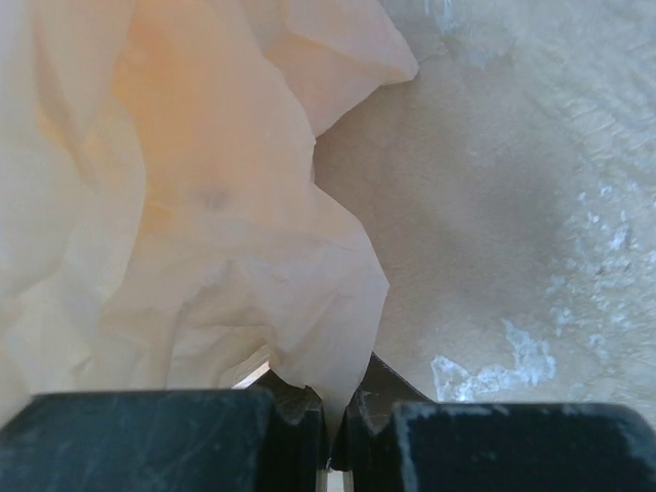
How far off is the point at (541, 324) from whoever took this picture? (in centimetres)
It's 19.6 centimetres away.
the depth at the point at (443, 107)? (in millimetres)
About 200 millimetres.
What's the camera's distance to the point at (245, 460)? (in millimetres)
Around 31 millimetres.
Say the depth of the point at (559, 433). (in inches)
It's roughly 1.3 inches from the lens.
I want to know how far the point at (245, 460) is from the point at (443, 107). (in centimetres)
It's about 19.4 centimetres.
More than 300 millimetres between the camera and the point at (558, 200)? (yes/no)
no
